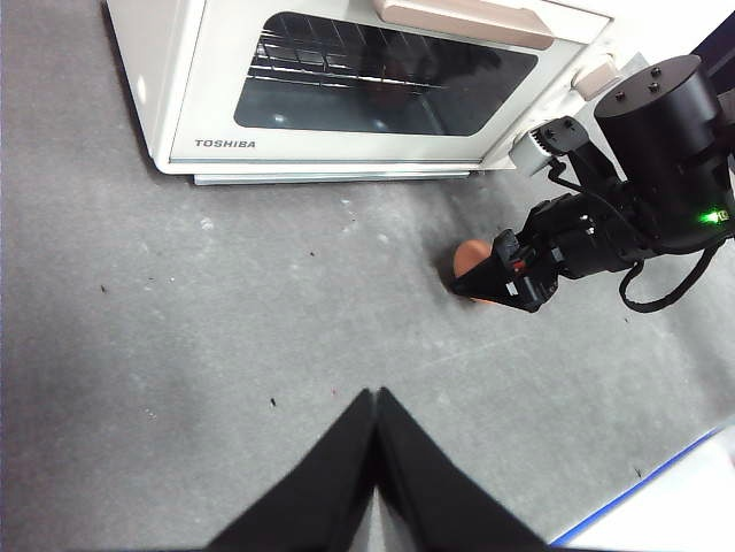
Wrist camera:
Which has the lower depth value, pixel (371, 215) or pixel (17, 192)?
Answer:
Pixel (17, 192), I think.
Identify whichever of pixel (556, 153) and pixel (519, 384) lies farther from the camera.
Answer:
Pixel (519, 384) is more distant.
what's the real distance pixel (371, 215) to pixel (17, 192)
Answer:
Just about 25.7 cm.
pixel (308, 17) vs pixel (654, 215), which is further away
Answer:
Pixel (654, 215) is further.
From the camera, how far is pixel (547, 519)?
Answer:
Maybe 38.3 cm.
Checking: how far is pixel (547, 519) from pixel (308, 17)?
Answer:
Close to 37.0 cm.
